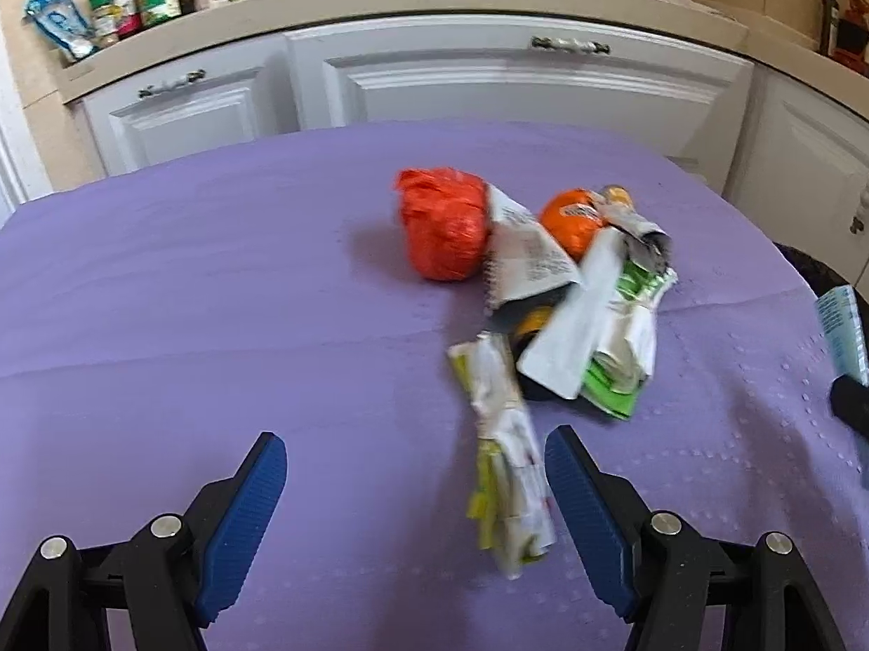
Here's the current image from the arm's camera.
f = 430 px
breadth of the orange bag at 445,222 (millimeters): 41
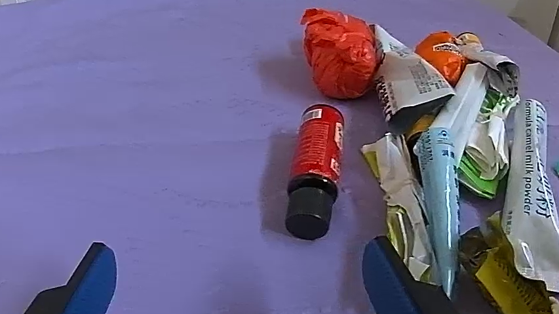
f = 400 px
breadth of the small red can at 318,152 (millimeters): 22
